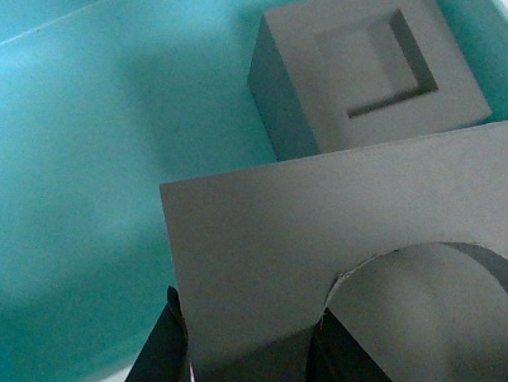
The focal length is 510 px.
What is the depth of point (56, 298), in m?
0.296
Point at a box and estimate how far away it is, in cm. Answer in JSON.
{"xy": [25, 61], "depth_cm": 33.8}
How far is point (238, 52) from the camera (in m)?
0.344
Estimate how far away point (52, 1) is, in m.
0.328
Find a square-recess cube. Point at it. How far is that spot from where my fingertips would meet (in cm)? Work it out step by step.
Where the fingertips would meet: at (233, 303), depth ≈ 10.2 cm
Square-recess cube: at (360, 65), depth ≈ 26.5 cm
Ahead = object depth − fingertip depth = 26.5 − 10.2 = 16.3 cm
Right of the fingertips ≈ 8.1 cm
Down from the fingertips ≈ -9.0 cm
Straight-line distance = √(ahead² + right² + down²) = √(16.3² + 8.1² + (-9.0)²) = 20.3 cm
